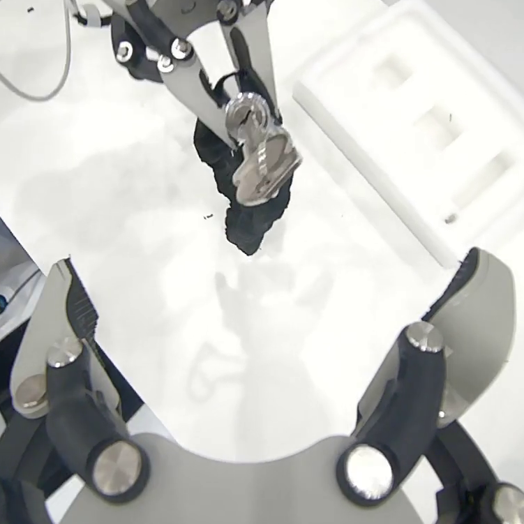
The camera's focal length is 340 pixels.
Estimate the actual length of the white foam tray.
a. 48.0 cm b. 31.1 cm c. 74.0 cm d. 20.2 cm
b
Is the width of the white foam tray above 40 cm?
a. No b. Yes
a
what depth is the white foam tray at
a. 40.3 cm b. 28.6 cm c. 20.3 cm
a
